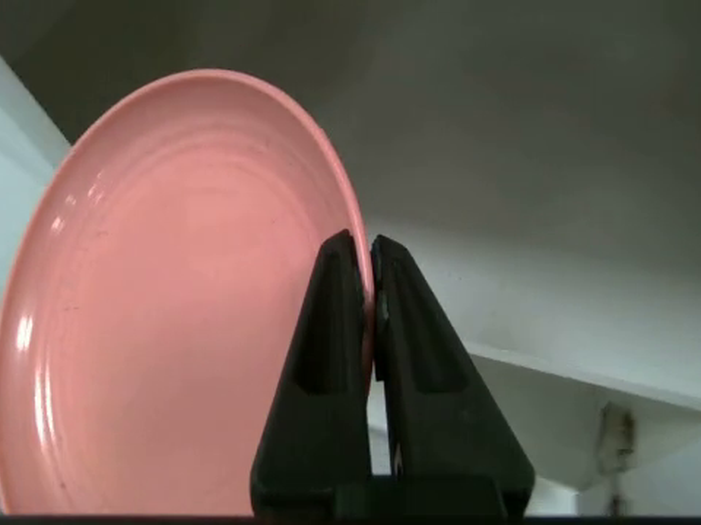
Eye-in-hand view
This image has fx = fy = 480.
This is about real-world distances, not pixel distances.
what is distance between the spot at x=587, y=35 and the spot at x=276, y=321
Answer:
About 0.415 meters apart.
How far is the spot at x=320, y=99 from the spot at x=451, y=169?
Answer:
Roughly 0.144 meters in a straight line.
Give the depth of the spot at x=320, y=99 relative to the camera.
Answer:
The spot at x=320, y=99 sits about 0.427 meters away.
